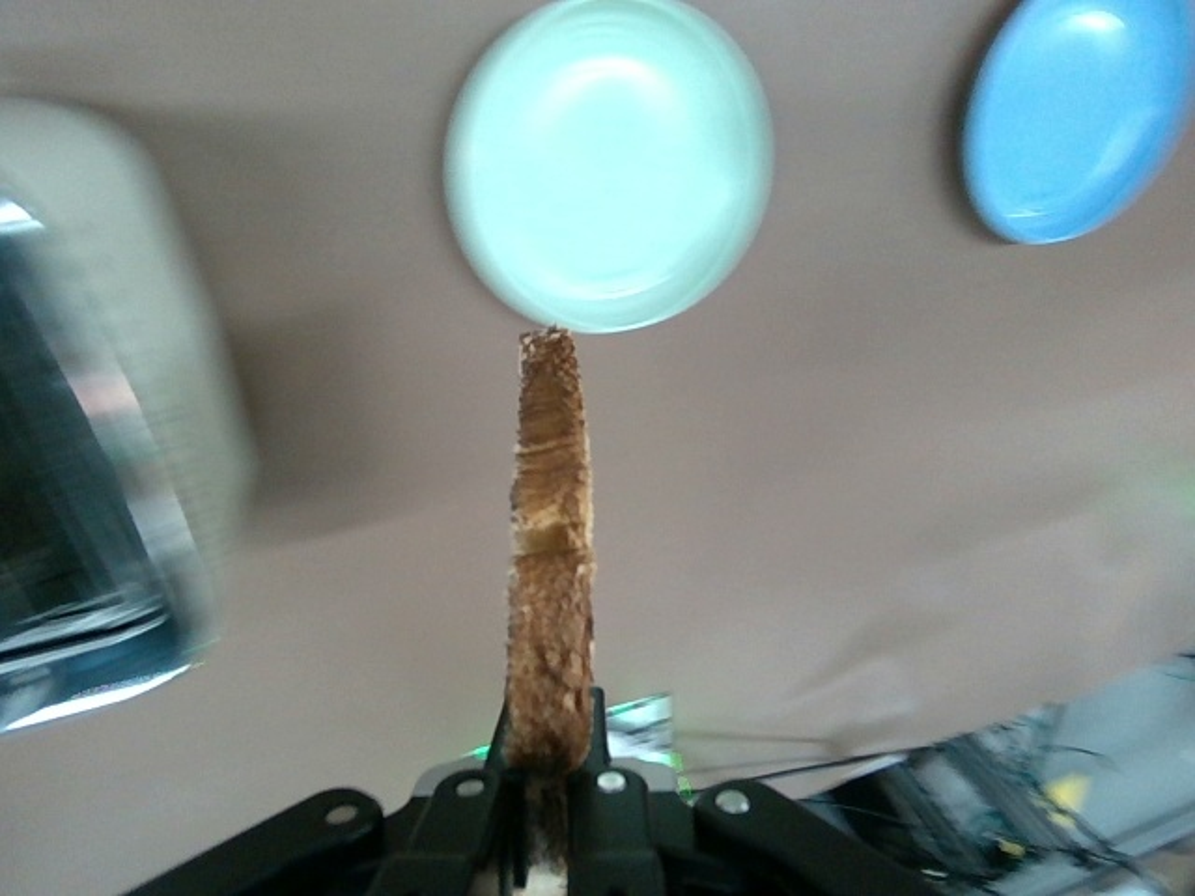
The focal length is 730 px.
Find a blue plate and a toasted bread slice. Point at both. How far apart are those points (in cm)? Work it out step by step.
Blue plate: at (1093, 116), depth ≈ 55.0 cm
Toasted bread slice: at (555, 562), depth ≈ 13.5 cm
Gap across the image ≈ 47.6 cm
Depth gap = 55.0 - 13.5 = 41.5 cm
Distance = √(gap across the image² + depth gap²) = √(47.6² + 41.5²) = 63.2 cm
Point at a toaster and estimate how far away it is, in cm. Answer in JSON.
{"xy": [94, 413], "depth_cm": 27.2}
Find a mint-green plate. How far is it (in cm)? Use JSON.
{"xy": [607, 167], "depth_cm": 46.1}
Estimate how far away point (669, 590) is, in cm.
65.7
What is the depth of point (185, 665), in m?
0.336
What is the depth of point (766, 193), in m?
0.510
